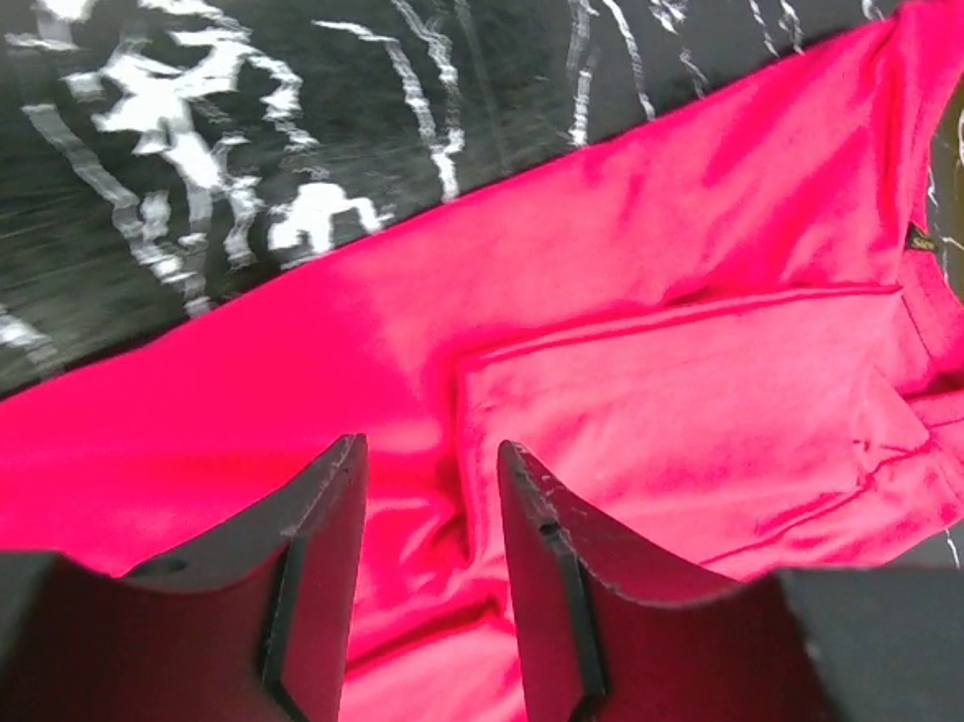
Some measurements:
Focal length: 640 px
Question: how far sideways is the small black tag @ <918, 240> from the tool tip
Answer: Right 19.7cm

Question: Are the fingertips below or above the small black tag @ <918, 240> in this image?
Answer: Below

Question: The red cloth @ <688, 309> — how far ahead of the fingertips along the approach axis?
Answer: 7.8cm

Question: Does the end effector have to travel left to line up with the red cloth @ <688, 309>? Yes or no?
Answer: No

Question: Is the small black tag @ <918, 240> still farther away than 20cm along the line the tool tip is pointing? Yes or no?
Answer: No

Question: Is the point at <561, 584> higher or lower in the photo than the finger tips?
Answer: Lower

